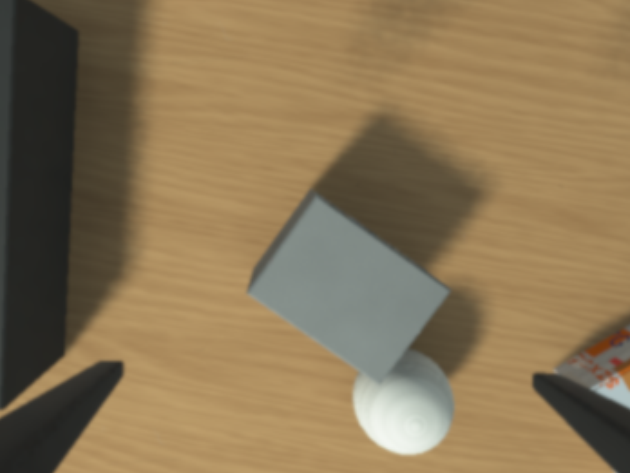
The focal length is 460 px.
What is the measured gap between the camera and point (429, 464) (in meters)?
0.244

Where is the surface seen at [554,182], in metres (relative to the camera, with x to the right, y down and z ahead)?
(0.111, -0.026, 0.225)

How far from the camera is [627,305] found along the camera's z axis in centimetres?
23.7

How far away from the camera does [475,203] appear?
224 mm

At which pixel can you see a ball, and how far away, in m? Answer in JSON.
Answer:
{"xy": [406, 405], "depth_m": 0.193}

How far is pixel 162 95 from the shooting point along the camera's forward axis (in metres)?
0.206

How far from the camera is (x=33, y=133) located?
17.0cm

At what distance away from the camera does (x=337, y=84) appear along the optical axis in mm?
211

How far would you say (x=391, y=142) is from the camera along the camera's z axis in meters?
0.217

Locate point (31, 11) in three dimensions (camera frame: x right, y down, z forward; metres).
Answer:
(-0.106, -0.084, 0.159)

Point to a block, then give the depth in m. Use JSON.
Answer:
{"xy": [346, 287], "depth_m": 0.181}

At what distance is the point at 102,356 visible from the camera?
224 millimetres
